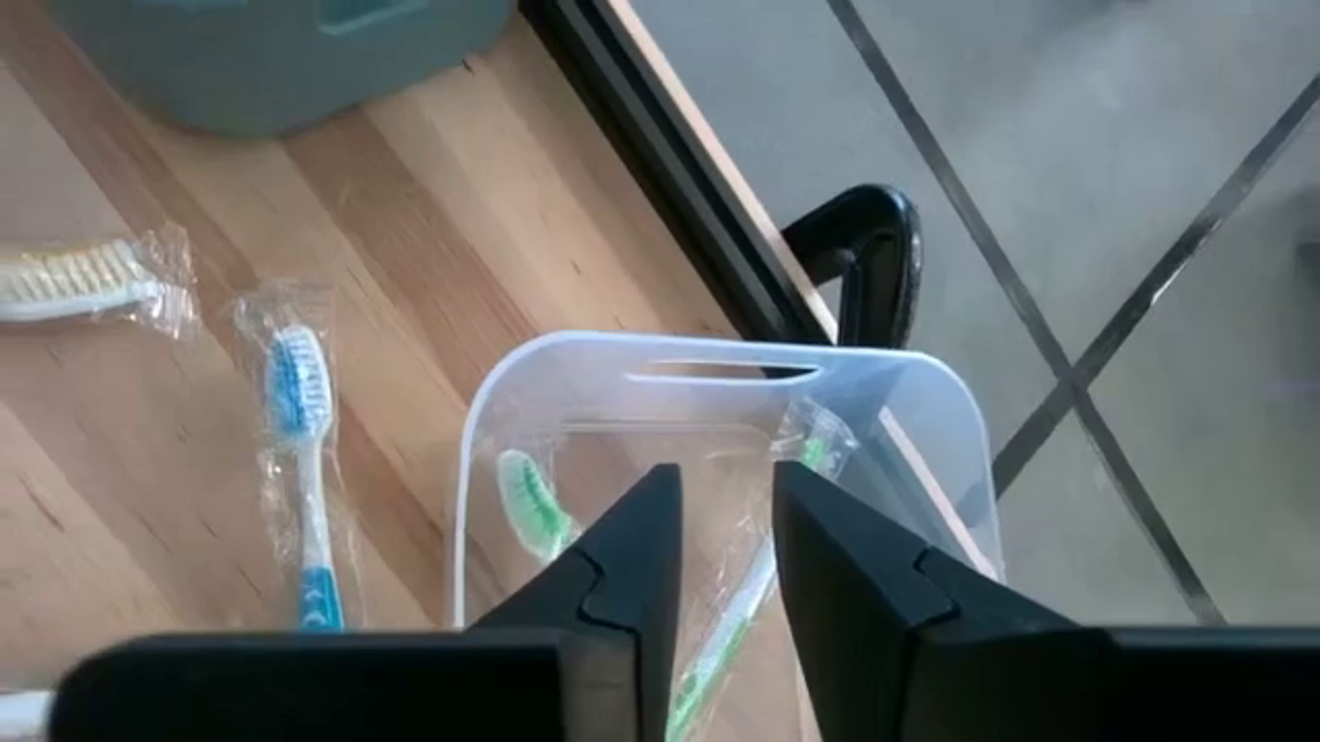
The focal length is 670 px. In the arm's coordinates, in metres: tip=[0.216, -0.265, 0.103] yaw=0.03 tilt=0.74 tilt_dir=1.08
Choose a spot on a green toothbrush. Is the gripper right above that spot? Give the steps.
Green toothbrush: at (533, 501)
Where the gripper would land: (561, 513)
Offset right in the picture ~ -0.012 m
Offset up in the picture ~ 0.002 m
Picture right, in the arm's axes = (cos(yaw), sin(yaw)) = (cos(0.03), sin(0.03)) = (1.000, 0.030)
Picture up, in the arm's axes = (-sin(yaw), cos(yaw)) = (-0.030, 1.000)
Move = offset right * picture right + offset up * picture up = -0.012 * (1.000, 0.030) + 0.002 * (-0.030, 1.000) = (-0.012, 0.002) m
Goal = tip + move = (0.216, -0.265) + (-0.012, 0.002) = (0.204, -0.263) m
Distance to move = sqrt((-0.012)**2 + 0.002**2) = 0.012 m
Lined up (within 0.02 m)? 0.012 < 0.02, so yes
